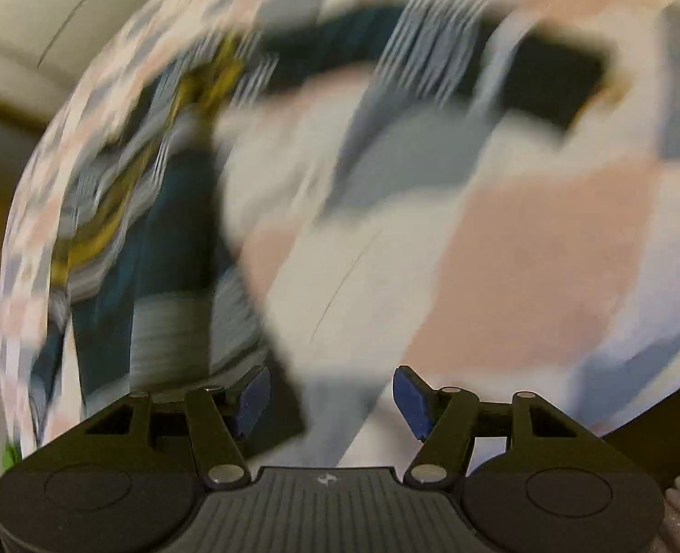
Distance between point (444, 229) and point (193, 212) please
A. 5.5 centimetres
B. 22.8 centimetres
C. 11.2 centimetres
B

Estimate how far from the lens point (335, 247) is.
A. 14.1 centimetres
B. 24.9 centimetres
B

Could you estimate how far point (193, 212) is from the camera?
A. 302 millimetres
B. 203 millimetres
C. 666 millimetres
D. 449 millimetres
A

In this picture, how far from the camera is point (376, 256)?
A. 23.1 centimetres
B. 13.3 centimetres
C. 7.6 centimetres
A

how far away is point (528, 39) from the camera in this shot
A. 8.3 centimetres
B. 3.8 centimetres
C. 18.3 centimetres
C

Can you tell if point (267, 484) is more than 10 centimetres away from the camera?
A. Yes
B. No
B

